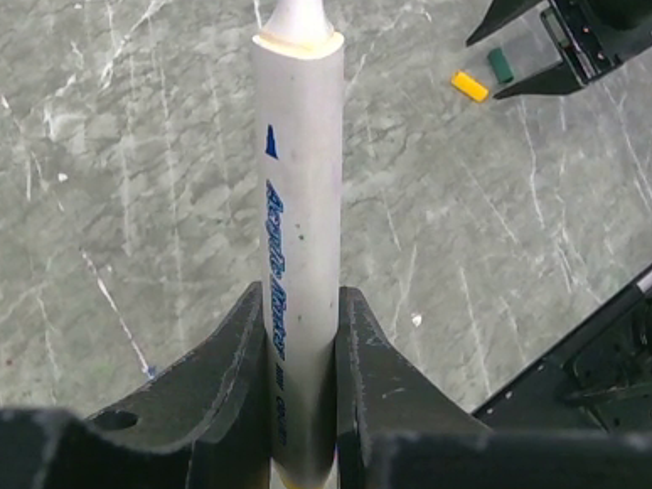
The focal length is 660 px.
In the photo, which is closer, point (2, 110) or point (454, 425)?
point (454, 425)

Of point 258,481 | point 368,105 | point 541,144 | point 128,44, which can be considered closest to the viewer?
point 258,481

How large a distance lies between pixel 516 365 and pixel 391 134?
0.631 ft

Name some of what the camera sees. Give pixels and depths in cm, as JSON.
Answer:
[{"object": "yellow-tipped pen", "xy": [302, 149], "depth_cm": 9.0}]

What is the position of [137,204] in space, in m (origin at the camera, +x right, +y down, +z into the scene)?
(-0.114, -0.024, 0.401)

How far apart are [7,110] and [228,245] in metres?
0.152

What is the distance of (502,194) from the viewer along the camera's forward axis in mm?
522

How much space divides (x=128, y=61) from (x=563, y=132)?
368 mm

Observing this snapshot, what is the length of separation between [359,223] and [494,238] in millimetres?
115

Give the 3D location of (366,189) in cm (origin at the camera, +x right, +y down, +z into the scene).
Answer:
(2.9, -3.9, 47.1)

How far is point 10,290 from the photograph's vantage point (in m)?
0.358

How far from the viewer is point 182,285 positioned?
0.397 m

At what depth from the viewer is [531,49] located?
591mm

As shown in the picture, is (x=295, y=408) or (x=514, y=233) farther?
(x=514, y=233)

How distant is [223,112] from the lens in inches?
17.47

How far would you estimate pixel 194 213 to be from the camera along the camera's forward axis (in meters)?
0.414

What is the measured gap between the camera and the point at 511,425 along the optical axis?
456 mm

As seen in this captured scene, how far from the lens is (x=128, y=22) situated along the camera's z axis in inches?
17.15
